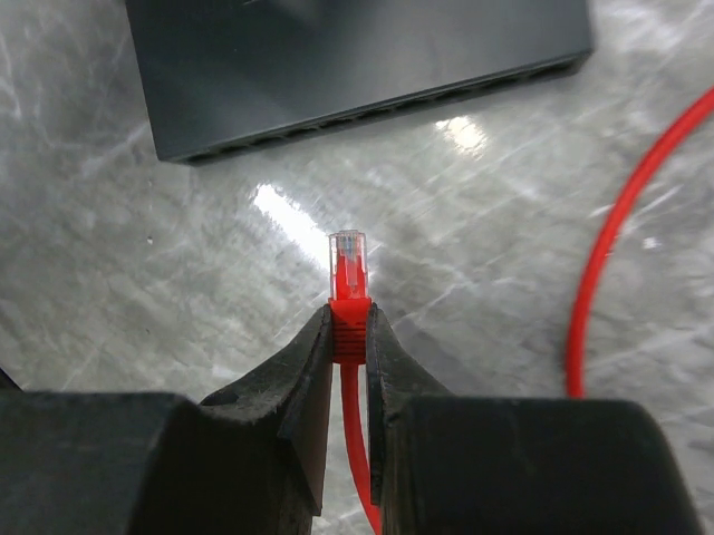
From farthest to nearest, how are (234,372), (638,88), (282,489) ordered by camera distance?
(234,372), (638,88), (282,489)

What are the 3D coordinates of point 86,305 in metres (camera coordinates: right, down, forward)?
(-0.139, 0.020, 0.217)

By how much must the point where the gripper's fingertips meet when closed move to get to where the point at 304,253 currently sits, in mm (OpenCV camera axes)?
(-21, -23, 39)

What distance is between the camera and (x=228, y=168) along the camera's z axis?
19.1cm

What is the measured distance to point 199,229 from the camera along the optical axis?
7.79 inches

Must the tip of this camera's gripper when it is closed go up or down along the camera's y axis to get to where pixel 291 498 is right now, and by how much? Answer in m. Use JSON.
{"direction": "down", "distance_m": 0.020}

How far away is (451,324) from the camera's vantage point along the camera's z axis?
17.7 centimetres

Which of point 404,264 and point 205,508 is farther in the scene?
point 404,264

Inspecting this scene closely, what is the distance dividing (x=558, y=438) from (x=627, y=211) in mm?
149

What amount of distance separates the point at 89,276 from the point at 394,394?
0.197 meters

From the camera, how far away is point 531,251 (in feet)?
0.549

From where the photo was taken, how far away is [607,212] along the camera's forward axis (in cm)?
16.0

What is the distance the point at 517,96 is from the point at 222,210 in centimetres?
13.0

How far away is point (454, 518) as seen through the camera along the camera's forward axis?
2.9cm

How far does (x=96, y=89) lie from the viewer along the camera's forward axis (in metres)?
0.201

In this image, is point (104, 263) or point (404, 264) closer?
point (404, 264)

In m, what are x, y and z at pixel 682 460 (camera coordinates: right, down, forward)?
(0.120, 0.074, 0.164)

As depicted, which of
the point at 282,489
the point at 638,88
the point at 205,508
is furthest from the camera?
the point at 638,88

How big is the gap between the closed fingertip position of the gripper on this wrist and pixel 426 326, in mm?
44

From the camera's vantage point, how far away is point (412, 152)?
0.568 ft

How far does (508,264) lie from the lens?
17.0cm

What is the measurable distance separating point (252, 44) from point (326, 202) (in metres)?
0.065

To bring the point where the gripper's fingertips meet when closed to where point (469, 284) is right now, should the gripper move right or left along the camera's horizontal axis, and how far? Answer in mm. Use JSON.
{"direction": "right", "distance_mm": 46}

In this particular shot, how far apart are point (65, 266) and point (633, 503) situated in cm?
25.3

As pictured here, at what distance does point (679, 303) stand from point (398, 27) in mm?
140

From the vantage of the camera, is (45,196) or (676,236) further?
(45,196)

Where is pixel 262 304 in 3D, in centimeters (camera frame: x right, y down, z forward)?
(-4.6, 1.8, 19.5)
